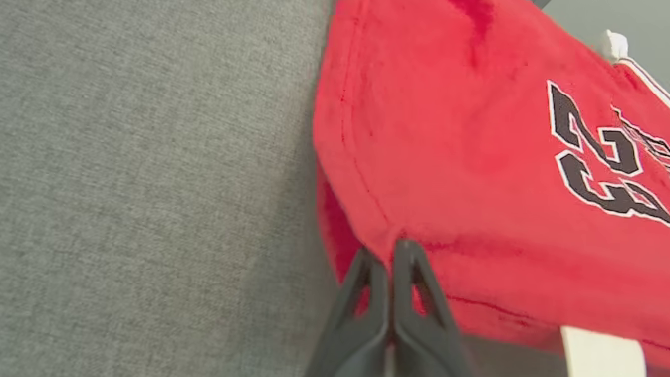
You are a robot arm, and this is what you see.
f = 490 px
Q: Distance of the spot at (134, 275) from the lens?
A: 16 cm
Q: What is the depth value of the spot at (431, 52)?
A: 27 cm
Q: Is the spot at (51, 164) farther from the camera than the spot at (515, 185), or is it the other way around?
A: the spot at (515, 185)
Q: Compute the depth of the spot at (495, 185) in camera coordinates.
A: 22 cm
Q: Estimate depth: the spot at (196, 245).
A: 17 cm
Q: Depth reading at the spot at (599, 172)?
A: 27 cm
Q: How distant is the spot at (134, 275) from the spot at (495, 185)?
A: 15 cm
